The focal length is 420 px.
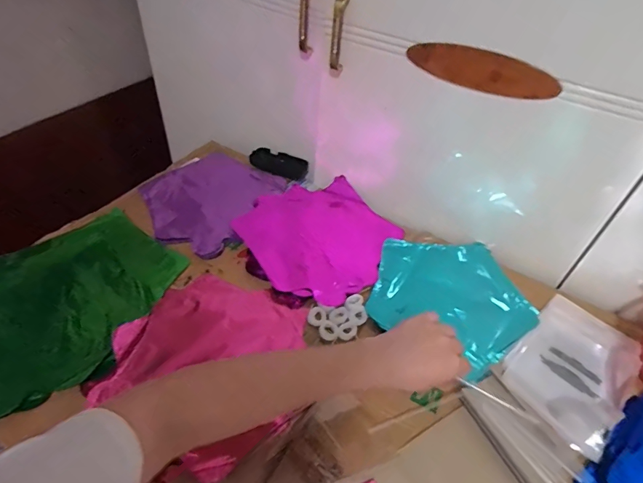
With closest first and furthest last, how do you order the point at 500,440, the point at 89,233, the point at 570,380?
the point at 500,440 < the point at 570,380 < the point at 89,233

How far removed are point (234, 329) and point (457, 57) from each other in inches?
18.18

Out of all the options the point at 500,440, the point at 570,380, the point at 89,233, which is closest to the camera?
the point at 500,440

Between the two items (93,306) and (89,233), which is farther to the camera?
(89,233)

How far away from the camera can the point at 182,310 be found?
0.559m

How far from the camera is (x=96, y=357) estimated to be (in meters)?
0.496

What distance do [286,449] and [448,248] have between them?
1.309 ft

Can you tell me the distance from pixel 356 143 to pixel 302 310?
1.018 feet

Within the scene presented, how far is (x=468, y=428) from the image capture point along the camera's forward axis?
0.470 meters

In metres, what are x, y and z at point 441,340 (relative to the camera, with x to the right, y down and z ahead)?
(0.122, 0.100, 0.423)

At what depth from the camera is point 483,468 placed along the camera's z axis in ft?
1.462

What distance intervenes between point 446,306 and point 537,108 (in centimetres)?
30.9

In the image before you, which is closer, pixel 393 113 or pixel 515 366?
pixel 515 366

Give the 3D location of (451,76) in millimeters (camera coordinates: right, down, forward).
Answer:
(177, -224, 570)

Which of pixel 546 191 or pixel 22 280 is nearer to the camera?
pixel 22 280

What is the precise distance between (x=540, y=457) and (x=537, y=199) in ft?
1.243

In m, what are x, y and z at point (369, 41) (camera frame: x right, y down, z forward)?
(0.067, -0.281, 0.587)

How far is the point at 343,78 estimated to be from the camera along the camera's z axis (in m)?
0.636

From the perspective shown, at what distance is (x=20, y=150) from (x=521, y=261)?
3.467 feet

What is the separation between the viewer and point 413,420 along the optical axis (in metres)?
0.479

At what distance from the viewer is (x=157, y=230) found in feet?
2.132

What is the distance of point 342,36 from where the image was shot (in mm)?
589

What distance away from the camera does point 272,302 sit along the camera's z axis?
579 millimetres
